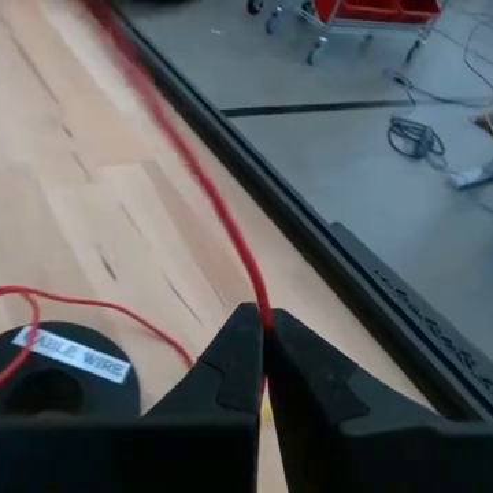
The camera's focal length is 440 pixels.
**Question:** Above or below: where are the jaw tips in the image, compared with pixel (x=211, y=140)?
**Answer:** In the image, the jaw tips are below pixel (x=211, y=140).

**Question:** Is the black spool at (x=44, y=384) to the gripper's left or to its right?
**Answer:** Should be left.

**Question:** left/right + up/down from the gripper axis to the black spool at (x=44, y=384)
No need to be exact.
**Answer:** Go 8 centimeters left and 5 centimeters down.

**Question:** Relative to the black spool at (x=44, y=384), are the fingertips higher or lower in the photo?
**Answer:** The fingertips are higher in the photo.

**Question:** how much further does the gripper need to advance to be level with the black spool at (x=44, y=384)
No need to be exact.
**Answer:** Around 4 centimeters forward.

